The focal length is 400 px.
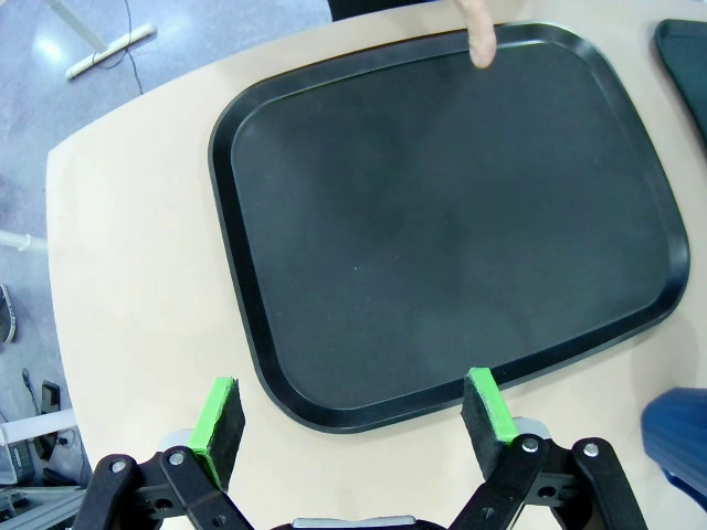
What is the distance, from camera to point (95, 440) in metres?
0.28

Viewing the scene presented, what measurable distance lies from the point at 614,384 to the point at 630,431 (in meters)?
0.04

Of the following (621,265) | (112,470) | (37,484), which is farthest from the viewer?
(37,484)

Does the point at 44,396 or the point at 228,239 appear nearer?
the point at 228,239

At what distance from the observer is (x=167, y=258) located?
291 mm

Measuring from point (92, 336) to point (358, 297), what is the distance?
0.760ft

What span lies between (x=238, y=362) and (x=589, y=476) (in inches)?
9.64

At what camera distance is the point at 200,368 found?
0.28 meters

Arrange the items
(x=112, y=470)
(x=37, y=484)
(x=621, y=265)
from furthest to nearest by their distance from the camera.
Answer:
(x=37, y=484)
(x=621, y=265)
(x=112, y=470)

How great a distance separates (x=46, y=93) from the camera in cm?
142.9

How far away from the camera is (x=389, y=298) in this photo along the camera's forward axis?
0.27 m

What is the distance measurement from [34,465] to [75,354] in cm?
168.6

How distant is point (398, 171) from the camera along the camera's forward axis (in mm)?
278

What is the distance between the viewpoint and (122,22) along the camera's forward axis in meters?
1.41

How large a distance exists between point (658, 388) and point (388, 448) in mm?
223

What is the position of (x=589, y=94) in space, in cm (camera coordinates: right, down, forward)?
(19.9, -15.0, 27.2)

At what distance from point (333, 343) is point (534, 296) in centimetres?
14.3

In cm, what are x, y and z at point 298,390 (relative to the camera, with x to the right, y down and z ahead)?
(-3.7, 8.1, 26.6)

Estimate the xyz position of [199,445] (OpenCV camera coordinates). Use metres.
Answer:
(-0.045, 0.050, 0.103)

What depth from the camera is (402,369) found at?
261 millimetres

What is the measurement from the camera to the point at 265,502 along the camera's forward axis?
0.26 metres

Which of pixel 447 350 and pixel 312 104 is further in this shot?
pixel 312 104

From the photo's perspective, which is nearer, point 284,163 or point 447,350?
point 447,350
